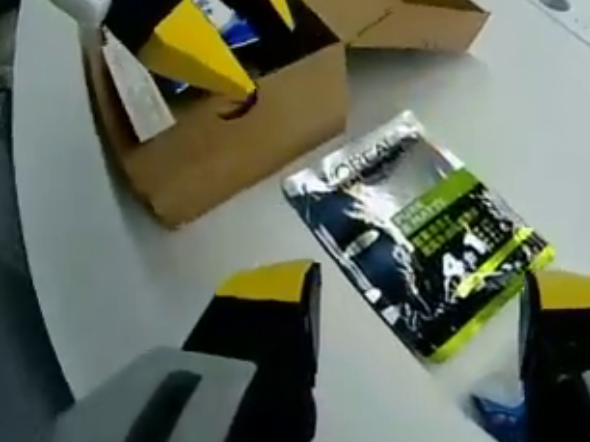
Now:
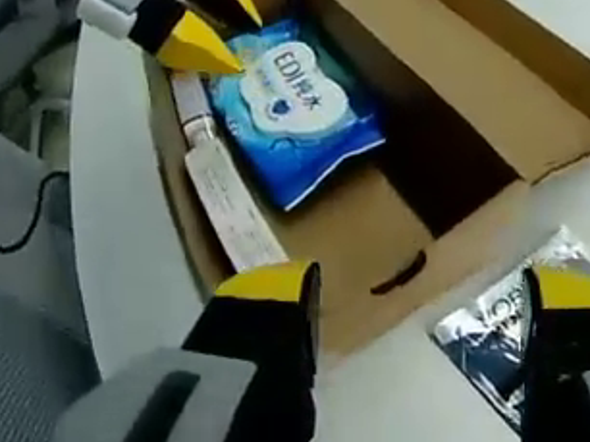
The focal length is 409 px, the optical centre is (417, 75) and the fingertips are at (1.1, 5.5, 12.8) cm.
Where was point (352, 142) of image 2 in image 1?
[233, 39]
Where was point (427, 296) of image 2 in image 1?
[283, 162]
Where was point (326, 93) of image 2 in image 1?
[218, 5]
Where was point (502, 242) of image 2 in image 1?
[349, 119]
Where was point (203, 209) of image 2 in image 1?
[113, 84]
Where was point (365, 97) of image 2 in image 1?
[248, 7]
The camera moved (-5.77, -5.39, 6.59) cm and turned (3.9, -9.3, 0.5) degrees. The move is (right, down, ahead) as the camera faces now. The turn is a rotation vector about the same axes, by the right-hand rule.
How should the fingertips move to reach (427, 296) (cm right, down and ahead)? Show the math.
Same point in image 1: (283, 162)
Lens distortion: too large to triangulate
Depth ≈ 20.4 cm
Right of the camera ≈ 0.5 cm
Down from the camera ≈ 12.3 cm
From the fingertips = (right, down, depth) - fingertips = (0.5, 12.3, 20.4) - (1.1, 5.5, 12.8) = (-0.6, 6.8, 7.6) cm
Would the fingertips close on that exact spot? no
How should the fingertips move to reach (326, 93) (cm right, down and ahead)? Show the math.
Same point in image 1: (218, 5)
Lens distortion: too large to triangulate
Depth ≈ 30.7 cm
Right of the camera ≈ -7.0 cm
Down from the camera ≈ 1.4 cm
From the fingertips = (right, down, depth) - fingertips = (-7.0, 1.4, 30.7) - (1.1, 5.5, 12.8) = (-8.1, -4.1, 17.9) cm
Would the fingertips close on that exact spot? no
